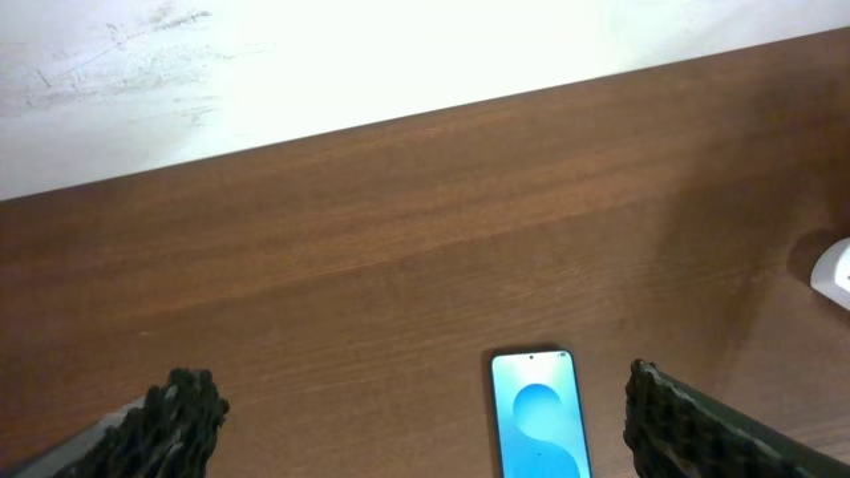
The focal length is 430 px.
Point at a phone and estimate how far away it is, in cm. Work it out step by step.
Location: (535, 384)
Endpoints: (495, 422), (581, 411)
Size in pixels = sqrt((581 - 495)**2 + (422 - 411)**2) = 87 px
Physical size ~ 7.6 cm
Distance from the camera = focal length * physical size / size in pixels = 430 * 7.6 / 87 = 37.6 cm
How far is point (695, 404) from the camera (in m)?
0.076
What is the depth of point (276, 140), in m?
0.444
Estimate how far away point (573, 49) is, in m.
0.425
